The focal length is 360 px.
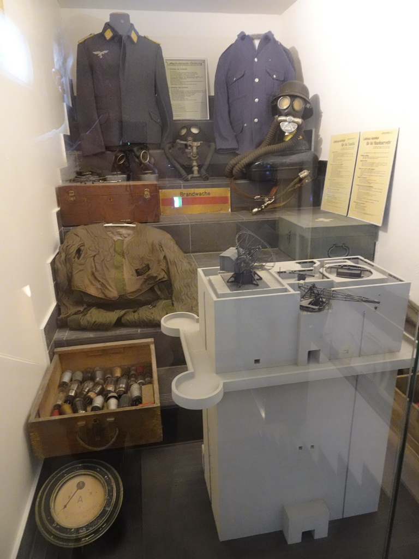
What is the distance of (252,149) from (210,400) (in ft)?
3.39

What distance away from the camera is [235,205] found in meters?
1.49

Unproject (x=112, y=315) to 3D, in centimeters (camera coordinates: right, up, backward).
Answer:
(-41, -15, -152)

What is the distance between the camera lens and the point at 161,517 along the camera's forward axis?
3.38 feet

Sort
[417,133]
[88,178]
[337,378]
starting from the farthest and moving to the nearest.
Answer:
1. [88,178]
2. [417,133]
3. [337,378]

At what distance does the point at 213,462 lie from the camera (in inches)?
39.6

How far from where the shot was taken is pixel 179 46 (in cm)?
121

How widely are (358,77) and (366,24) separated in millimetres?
148

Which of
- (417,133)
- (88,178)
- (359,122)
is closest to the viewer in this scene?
(417,133)

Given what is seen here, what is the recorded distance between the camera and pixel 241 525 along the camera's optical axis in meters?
0.98

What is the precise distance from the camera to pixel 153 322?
4.98ft

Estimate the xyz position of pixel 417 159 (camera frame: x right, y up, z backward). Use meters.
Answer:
(0.63, 0.37, -1.09)

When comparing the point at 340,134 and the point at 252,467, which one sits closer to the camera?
the point at 252,467

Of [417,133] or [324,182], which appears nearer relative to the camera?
[417,133]

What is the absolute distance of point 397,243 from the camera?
3.82 feet

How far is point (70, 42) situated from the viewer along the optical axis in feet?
3.94

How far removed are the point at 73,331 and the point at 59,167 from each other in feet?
2.26

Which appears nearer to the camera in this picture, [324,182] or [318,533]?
[318,533]

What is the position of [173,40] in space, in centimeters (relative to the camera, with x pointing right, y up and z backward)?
(-12, 80, -120)

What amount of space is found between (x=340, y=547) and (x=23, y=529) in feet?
2.76

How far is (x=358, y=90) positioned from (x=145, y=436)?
4.60 feet

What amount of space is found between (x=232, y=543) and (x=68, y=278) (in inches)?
43.5

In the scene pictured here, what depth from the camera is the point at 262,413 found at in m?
0.91
